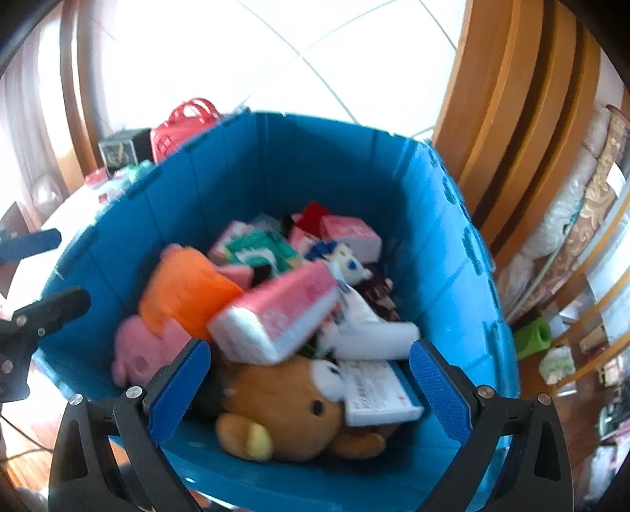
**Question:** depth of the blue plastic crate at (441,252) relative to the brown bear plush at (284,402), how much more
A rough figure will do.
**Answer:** 9 cm

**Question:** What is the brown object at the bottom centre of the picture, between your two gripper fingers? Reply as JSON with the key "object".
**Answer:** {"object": "plush toy"}

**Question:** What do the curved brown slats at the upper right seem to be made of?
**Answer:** They seem to be made of wood.

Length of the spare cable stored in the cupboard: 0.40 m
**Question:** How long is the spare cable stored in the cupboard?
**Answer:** The spare cable is 0.40 m long.

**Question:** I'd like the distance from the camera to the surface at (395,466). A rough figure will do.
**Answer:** 17 cm

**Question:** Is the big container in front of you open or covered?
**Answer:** It is open at the top, with no lid on it.

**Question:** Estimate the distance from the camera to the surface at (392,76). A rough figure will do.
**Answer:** 52 cm

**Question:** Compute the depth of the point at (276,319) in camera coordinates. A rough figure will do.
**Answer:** 19 cm

